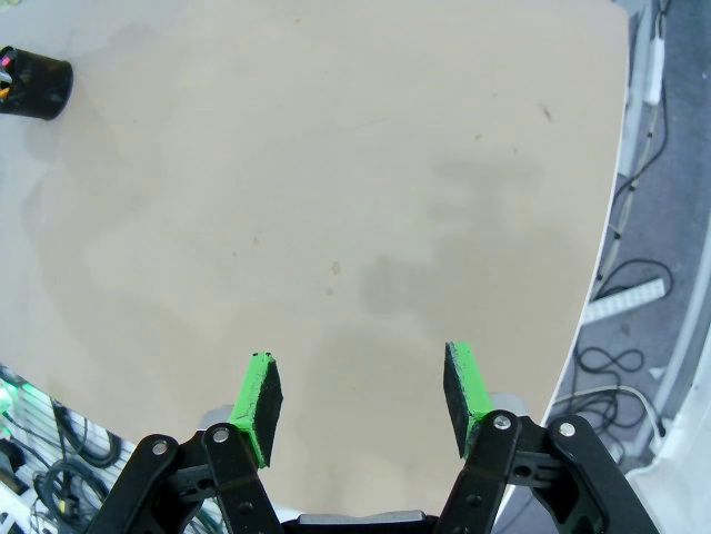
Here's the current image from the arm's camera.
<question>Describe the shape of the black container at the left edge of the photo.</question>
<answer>It is shaped like a cylinder.</answer>
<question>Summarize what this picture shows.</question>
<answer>A gripper with green and black fingertips reaches over a mostly empty, pale tabletop with a black cup on the left and cables on the floor to the right.</answer>
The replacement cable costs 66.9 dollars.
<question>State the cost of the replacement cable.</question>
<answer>The replacement cable costs 66.9 dollars.</answer>
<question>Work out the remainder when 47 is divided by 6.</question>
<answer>The remainder is 5.</answer>
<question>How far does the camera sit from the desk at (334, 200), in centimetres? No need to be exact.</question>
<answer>34 centimetres</answer>
